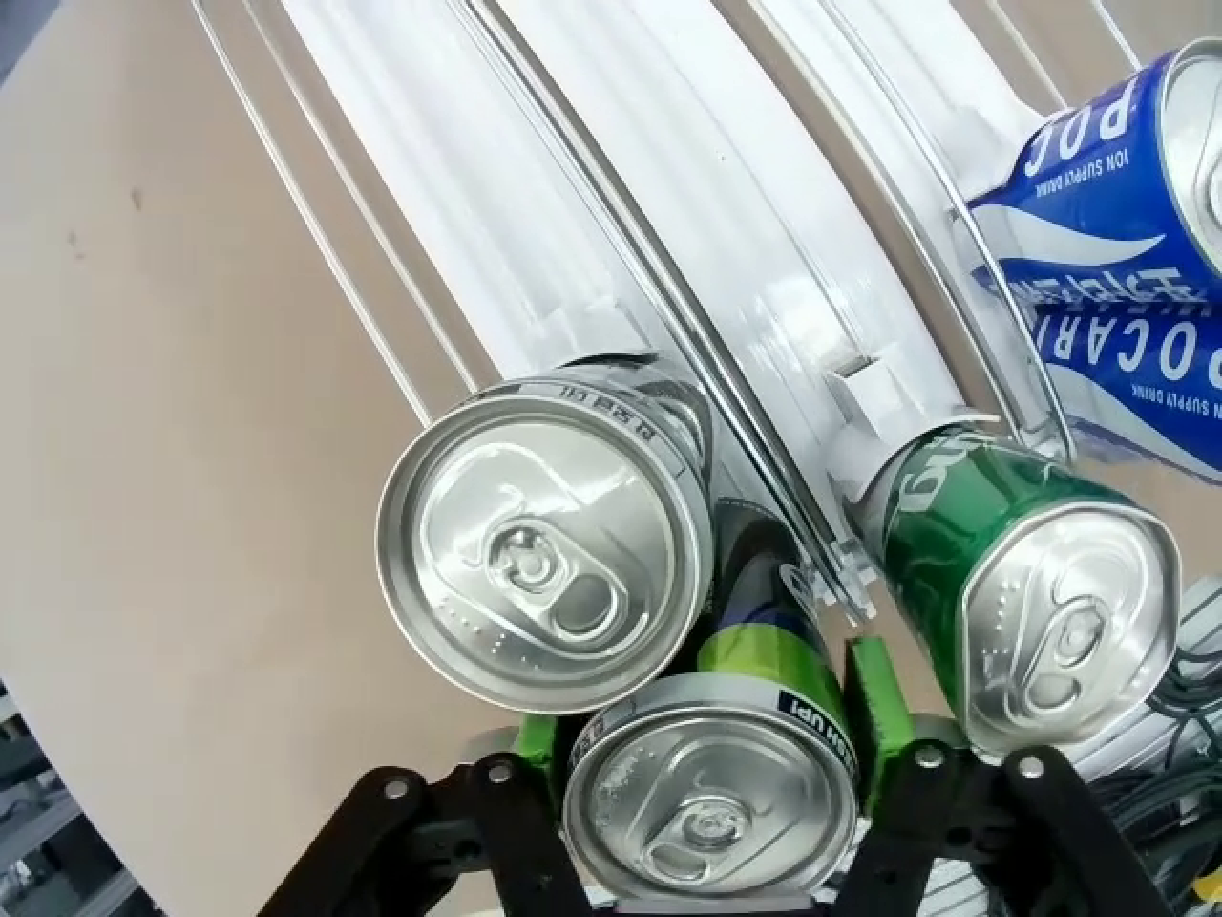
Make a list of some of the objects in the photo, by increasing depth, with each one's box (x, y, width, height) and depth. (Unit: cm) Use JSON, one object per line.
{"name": "green soda can", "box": [850, 424, 332, 331], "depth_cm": 10.2}
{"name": "blue drink can", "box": [970, 38, 252, 268], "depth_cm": 10.4}
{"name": "green soda can", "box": [563, 501, 294, 397], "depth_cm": 10.6}
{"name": "silver can", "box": [376, 357, 336, 357], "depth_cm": 10.6}
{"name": "blue drink can", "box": [1033, 304, 189, 179], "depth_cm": 14.5}

